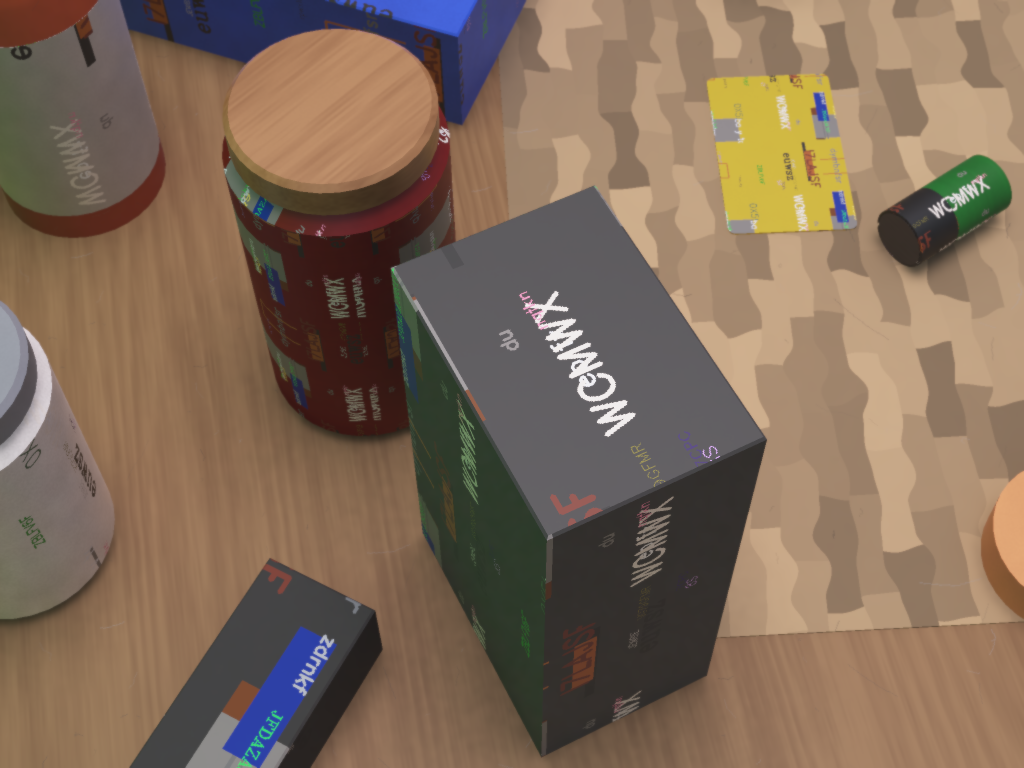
How far is the battery @ (944,210) from where the picture was taken? Tell me briefly. Answer: Looks like 64.9 cm.
How far is the surface at (755,395) from where the picture was taken? Tell me briefly. Answer: Looks like 63.3 cm.
How far is the jar @ (336,213) from where the picture was taken? Tell me briefly. Answer: Looks like 50.6 cm.
How far is the box @ (573,462) from where the picture was taken? Tell me briefly. Answer: Looks like 42.5 cm.
How far is the card @ (780,155) from where the picture was taken? Tell me briefly. Answer: Looks like 69.5 cm.
How far is the surface at (229,676) from where the picture was taken? Tell me briefly. Answer: Looks like 53.7 cm.
